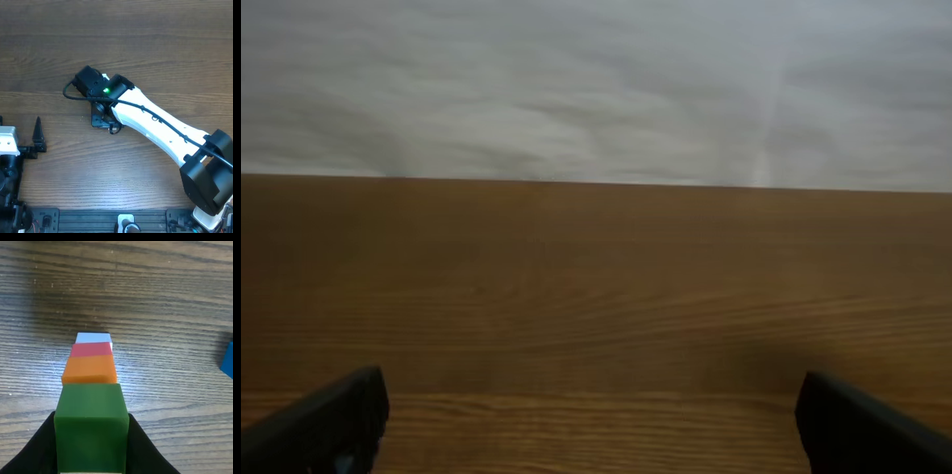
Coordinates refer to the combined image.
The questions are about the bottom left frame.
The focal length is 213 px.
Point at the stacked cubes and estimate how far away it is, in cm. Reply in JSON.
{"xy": [90, 367], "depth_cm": 10.5}
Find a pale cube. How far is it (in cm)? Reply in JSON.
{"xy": [94, 338], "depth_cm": 15.5}
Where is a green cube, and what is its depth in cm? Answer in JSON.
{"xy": [91, 429], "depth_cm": 7.4}
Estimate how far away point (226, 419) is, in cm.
20.0
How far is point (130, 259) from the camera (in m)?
0.151
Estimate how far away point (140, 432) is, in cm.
7.5
